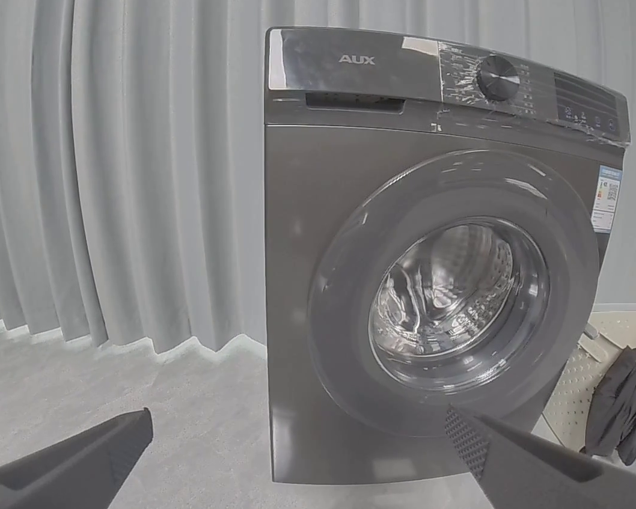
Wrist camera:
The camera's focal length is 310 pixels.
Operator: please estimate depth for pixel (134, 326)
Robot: Estimated at 101.5 cm.
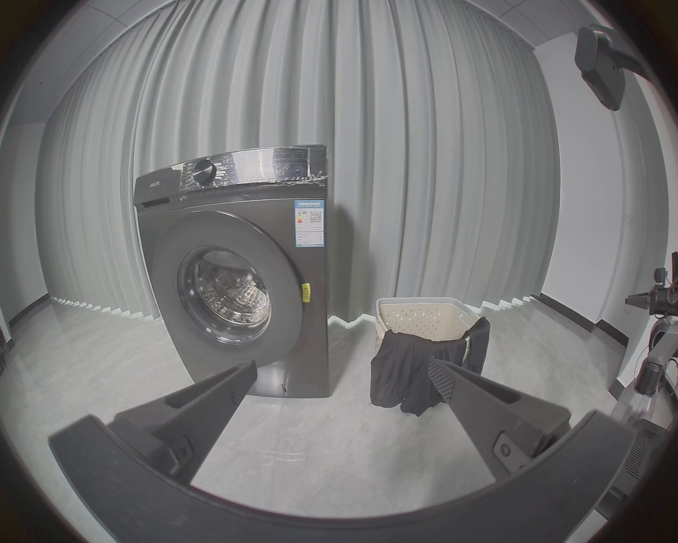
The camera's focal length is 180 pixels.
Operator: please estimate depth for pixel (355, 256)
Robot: Estimated at 99.9 cm.
